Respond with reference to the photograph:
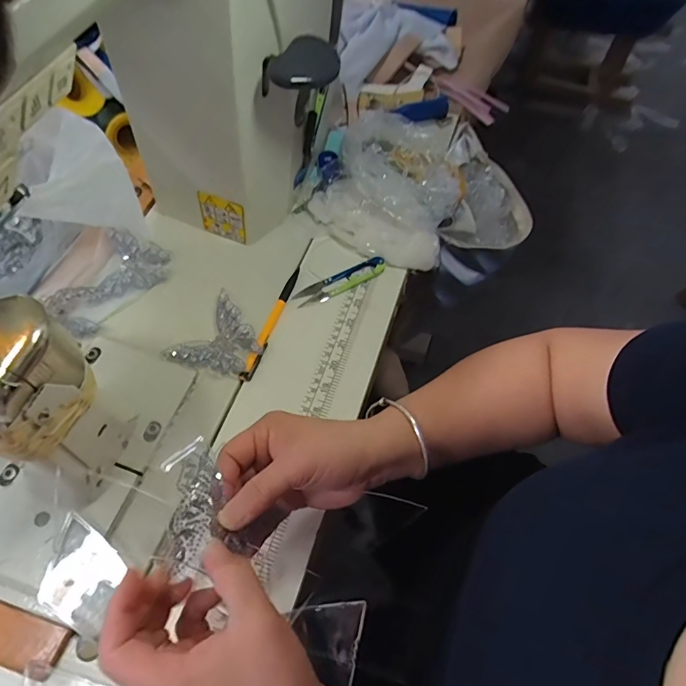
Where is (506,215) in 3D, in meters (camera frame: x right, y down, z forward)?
(0.216, -0.169, 0.610)

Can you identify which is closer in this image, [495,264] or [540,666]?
[540,666]

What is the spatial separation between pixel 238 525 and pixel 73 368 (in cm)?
14.5

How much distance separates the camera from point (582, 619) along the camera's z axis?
23.0 cm

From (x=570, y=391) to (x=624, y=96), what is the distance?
238.0 cm

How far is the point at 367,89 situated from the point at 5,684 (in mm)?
739

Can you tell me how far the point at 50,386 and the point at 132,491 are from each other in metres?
0.15

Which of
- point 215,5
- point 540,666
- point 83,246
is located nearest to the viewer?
point 540,666

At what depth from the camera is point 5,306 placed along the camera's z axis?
251 millimetres

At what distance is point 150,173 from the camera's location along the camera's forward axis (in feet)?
1.52

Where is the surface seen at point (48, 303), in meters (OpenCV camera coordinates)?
(-0.270, -0.036, 0.424)

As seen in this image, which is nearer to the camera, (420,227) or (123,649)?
(123,649)

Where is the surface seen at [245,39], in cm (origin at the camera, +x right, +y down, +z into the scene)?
(-6.8, -21.3, 32.3)

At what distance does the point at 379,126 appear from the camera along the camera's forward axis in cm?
50.3

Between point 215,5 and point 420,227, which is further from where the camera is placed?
point 420,227

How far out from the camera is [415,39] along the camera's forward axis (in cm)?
69.5

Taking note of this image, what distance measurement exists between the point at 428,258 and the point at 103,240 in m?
0.34

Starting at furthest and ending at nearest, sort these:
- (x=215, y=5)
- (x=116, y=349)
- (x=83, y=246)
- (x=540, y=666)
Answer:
(x=83, y=246)
(x=116, y=349)
(x=215, y=5)
(x=540, y=666)

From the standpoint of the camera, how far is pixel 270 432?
0.32 m

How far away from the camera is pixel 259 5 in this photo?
1.014 feet

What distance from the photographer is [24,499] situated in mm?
358

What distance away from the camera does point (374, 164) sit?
446 millimetres

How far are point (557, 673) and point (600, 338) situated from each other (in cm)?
24.0
